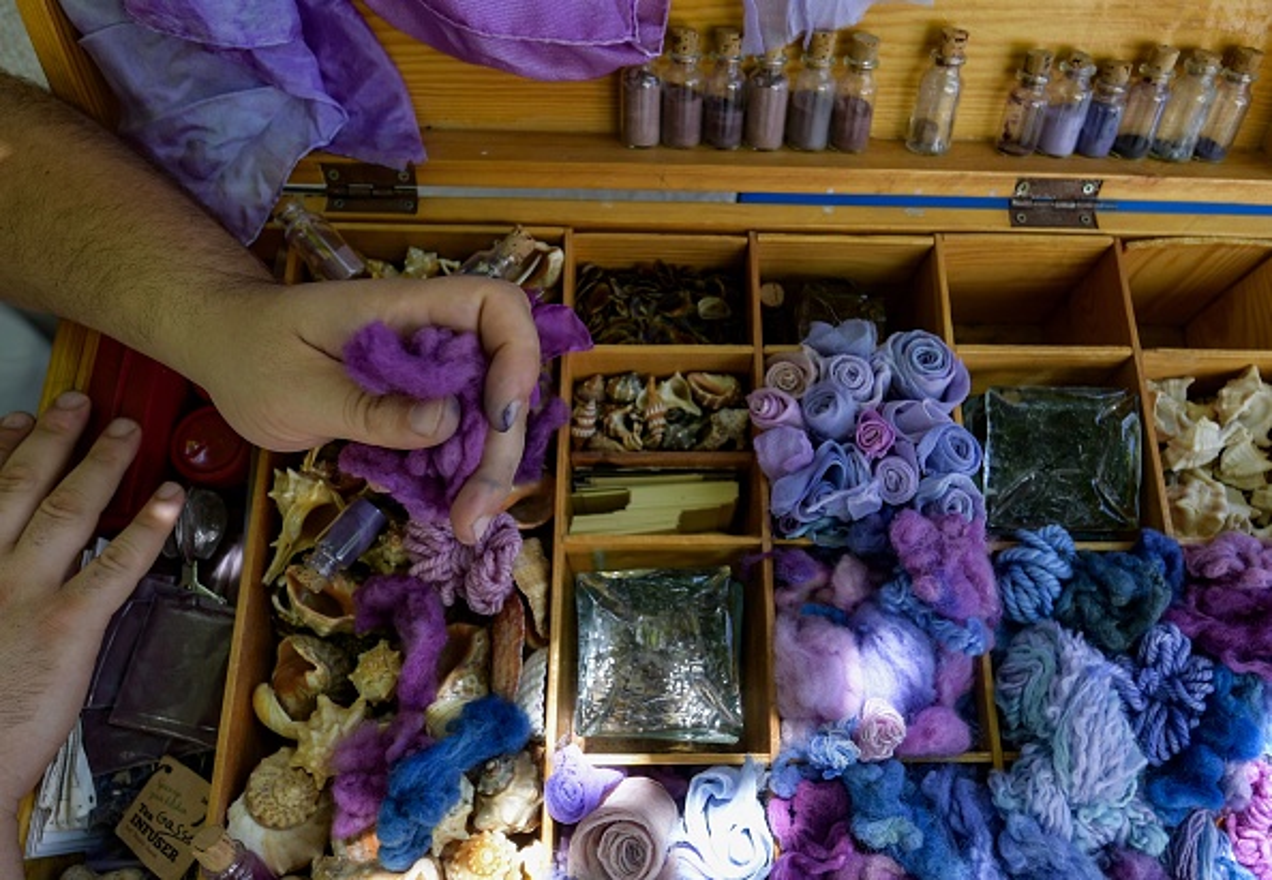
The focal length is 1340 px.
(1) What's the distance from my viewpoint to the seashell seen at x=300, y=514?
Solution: 54.0 cm
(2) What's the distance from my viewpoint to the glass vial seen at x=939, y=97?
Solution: 56.7 cm
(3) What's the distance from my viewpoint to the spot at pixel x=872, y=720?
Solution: 50.0 cm
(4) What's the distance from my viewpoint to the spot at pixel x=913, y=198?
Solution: 58.3 cm
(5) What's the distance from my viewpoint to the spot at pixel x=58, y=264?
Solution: 52.0 cm
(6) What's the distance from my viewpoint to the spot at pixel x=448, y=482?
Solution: 47.1 cm
